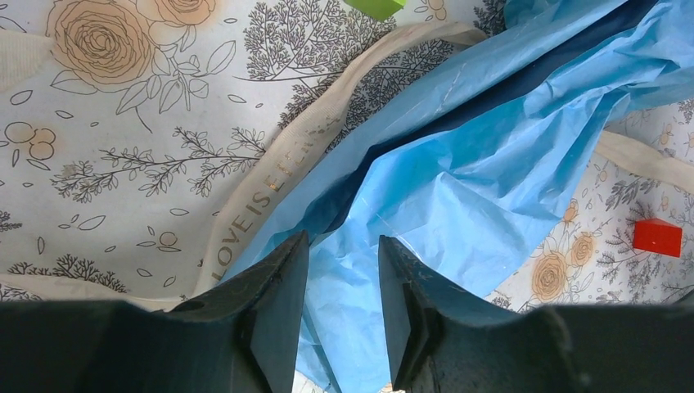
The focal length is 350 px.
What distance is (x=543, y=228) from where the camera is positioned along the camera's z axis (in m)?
0.196

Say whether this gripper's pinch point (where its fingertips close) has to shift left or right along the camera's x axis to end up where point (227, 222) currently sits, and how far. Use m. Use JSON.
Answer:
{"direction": "left", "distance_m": 0.060}

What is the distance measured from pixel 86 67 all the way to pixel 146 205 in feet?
0.210

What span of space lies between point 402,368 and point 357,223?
0.296 feet

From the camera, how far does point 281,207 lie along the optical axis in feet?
0.570

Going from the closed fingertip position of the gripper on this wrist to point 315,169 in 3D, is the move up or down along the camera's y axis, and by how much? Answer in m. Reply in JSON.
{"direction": "up", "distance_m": 0.034}

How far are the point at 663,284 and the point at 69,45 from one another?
1.637 feet

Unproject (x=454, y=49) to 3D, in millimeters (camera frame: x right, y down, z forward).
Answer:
(67, -95, 221)

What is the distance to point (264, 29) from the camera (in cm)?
17.6

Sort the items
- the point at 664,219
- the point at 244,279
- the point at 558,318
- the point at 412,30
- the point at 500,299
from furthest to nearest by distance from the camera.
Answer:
1. the point at 664,219
2. the point at 500,299
3. the point at 412,30
4. the point at 244,279
5. the point at 558,318

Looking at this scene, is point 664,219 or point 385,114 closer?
point 385,114

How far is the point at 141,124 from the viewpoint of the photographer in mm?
160

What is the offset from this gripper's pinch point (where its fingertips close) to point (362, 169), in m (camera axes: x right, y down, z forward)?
(0.009, -0.034, 0.032)

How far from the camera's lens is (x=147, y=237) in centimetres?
16.7

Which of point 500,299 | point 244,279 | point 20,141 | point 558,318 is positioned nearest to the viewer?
point 558,318

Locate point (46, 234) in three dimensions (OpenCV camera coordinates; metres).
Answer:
(-0.132, 0.015, 0.151)

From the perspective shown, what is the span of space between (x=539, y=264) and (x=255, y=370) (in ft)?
0.870

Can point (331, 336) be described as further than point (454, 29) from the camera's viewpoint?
No

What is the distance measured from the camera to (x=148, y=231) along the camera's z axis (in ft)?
0.546

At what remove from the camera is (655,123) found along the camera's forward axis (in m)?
0.312

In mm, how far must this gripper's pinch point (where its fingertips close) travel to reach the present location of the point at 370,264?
40

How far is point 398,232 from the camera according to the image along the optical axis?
0.180m

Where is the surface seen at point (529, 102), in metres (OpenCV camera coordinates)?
(0.092, -0.050, 0.177)

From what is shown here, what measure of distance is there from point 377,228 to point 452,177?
0.046 m

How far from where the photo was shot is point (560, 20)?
177 mm

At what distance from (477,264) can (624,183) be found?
0.207 m

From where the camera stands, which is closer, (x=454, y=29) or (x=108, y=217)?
(x=108, y=217)
